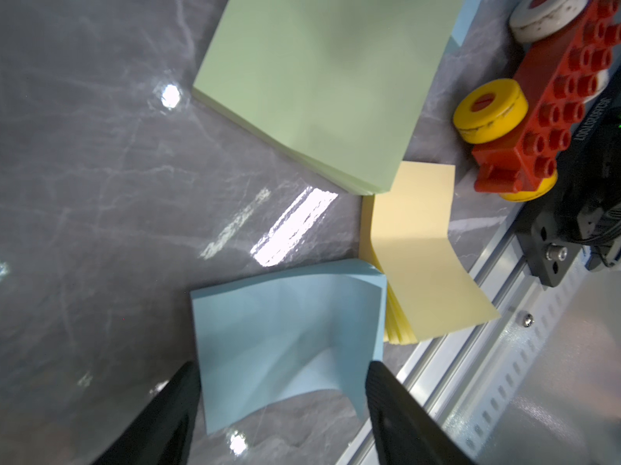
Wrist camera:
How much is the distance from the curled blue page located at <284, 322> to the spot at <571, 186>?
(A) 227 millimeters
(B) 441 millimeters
(A) 227 millimeters
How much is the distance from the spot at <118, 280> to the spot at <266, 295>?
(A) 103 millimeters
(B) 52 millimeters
(B) 52 millimeters
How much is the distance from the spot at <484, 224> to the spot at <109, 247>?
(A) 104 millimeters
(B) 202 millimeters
(B) 202 millimeters
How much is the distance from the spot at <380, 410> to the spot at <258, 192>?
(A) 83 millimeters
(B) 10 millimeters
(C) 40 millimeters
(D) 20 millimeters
(A) 83 millimeters
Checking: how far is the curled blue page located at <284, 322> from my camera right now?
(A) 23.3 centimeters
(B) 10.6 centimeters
(B) 10.6 centimeters
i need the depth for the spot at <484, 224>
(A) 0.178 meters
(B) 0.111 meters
(A) 0.178 meters
